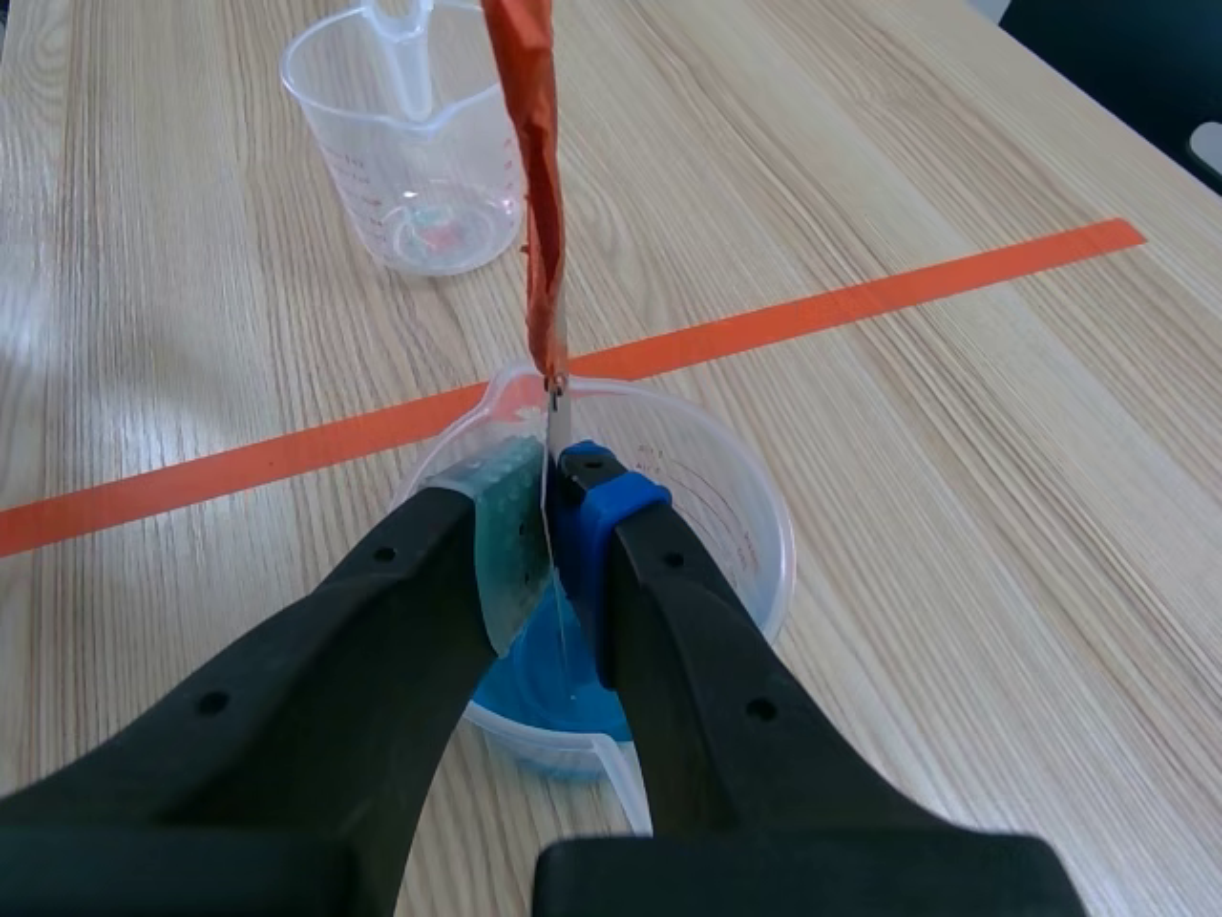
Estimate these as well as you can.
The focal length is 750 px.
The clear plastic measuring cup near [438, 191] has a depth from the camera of 31 cm.
